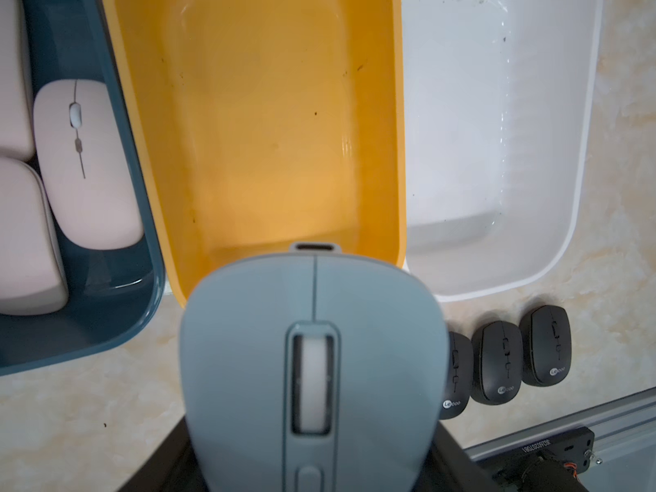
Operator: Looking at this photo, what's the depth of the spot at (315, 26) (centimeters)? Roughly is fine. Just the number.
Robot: 21
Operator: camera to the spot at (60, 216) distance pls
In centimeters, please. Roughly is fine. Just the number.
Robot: 18
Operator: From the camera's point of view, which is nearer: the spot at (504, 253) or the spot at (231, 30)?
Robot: spot at (231, 30)
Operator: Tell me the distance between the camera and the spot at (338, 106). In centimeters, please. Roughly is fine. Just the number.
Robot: 23
